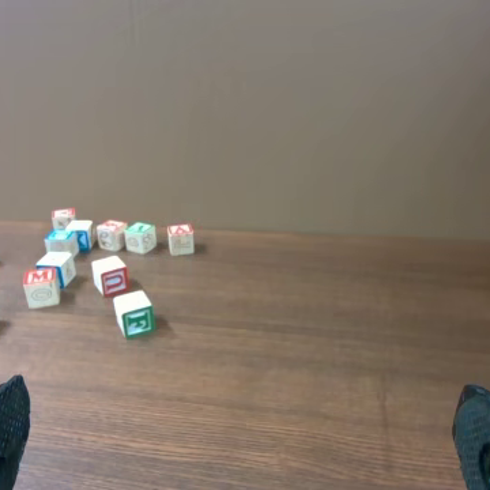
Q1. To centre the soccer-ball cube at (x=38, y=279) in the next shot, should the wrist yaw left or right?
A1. left

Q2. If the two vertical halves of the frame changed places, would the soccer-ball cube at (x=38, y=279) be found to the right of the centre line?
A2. yes

